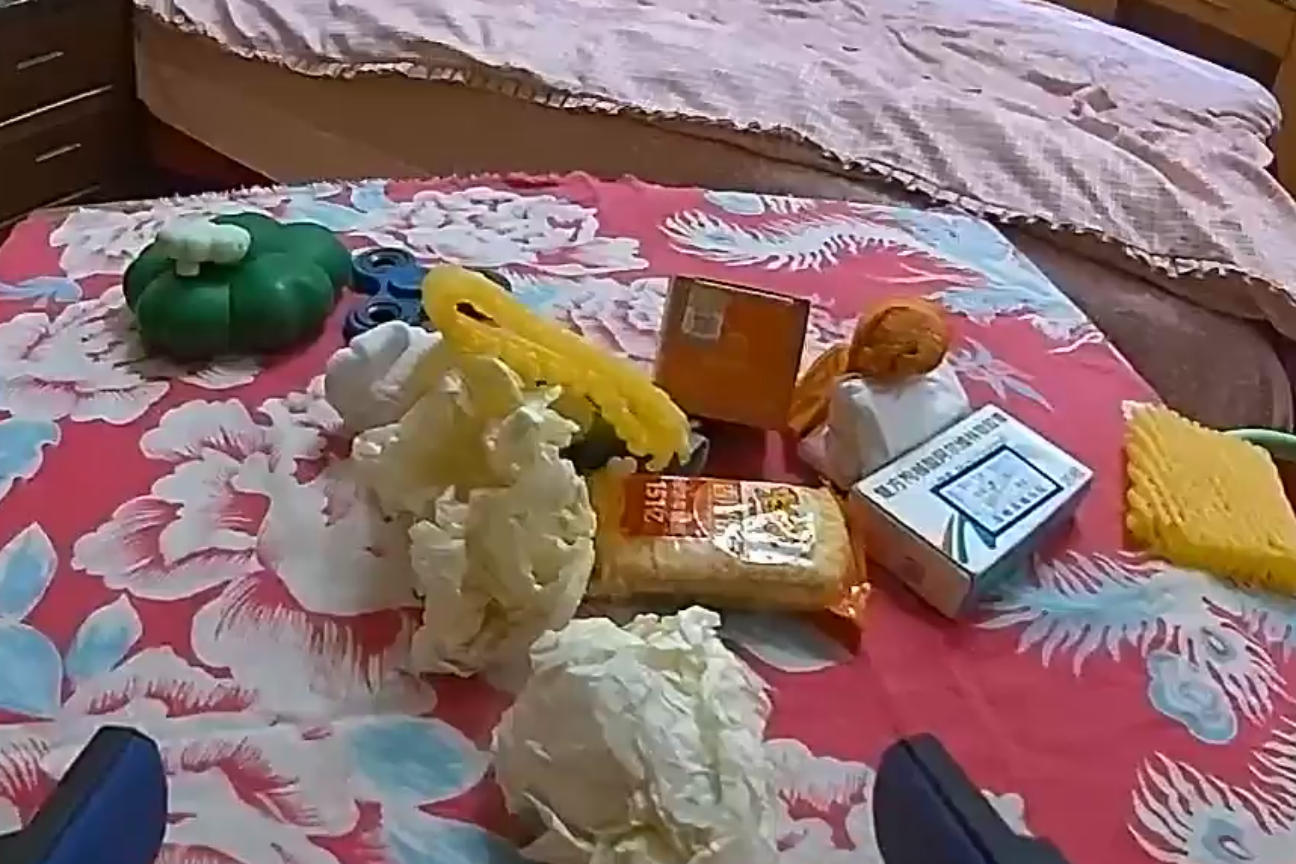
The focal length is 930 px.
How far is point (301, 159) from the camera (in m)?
1.370
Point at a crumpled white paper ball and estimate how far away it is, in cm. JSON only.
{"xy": [638, 768], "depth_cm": 17.3}
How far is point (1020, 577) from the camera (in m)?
0.269
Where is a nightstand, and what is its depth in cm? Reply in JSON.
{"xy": [23, 103], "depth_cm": 143.5}
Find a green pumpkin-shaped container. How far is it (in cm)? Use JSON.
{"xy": [230, 284], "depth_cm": 34.1}
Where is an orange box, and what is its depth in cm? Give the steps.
Position in the image: (733, 352)
Edge pixels: (657, 347), (799, 375)
Apparent size = sqrt((799 - 657)**2 + (375 - 347)**2) = 145 px
Actual size ~ 4.6 cm
Distance from the camera = focal length * actual size / apparent size = 930 * 4.6 / 145 = 29.5 cm
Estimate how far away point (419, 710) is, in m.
0.228
